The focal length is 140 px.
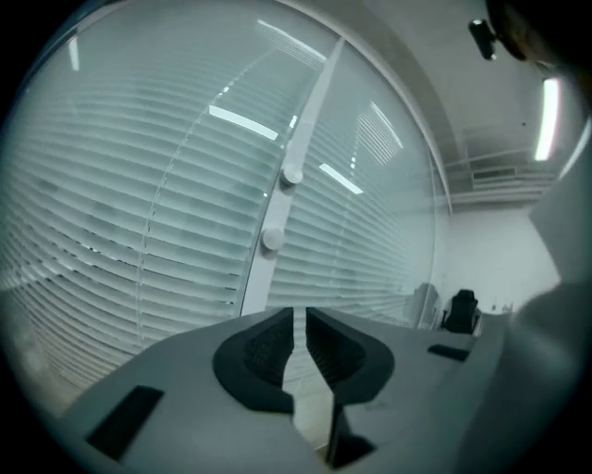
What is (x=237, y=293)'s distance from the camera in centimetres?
19.7

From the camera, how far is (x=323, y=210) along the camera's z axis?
27.8cm

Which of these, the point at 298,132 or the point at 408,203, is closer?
the point at 298,132

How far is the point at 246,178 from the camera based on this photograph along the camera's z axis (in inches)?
8.20

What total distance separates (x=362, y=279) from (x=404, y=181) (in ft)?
1.642

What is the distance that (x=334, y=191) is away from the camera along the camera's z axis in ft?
0.963

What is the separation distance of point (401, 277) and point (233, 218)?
0.632 metres

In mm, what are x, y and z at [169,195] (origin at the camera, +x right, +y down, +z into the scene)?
(-183, -59, 154)

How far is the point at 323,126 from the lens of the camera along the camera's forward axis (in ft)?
0.921

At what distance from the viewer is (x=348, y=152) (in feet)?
1.054

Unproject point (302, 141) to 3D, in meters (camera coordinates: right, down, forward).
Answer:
(0.008, -0.170, 0.219)

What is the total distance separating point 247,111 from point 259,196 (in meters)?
0.174

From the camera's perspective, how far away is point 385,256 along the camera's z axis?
16.01 inches

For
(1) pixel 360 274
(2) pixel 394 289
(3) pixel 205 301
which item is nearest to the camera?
(3) pixel 205 301

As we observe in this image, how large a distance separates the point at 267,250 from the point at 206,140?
0.667 feet

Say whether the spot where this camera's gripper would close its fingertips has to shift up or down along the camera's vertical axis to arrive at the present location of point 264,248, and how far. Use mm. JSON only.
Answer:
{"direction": "up", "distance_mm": 37}

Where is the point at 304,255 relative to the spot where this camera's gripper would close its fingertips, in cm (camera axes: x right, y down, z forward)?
(0.5, -1.9, 14.9)

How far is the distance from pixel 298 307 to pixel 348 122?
0.503 m

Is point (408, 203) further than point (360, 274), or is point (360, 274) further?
point (408, 203)

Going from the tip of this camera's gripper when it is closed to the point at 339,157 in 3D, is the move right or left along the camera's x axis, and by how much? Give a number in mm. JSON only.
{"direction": "right", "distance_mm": 92}

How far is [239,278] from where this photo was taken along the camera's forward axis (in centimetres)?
20.0

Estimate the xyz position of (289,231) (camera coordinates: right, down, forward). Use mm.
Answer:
(-14, -9, 243)

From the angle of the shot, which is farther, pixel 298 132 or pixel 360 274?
pixel 360 274

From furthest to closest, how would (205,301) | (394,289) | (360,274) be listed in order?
(394,289) → (360,274) → (205,301)

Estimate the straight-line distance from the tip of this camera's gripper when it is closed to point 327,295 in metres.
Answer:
0.203

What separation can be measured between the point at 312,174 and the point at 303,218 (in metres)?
0.092

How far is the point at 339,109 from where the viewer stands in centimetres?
31.6
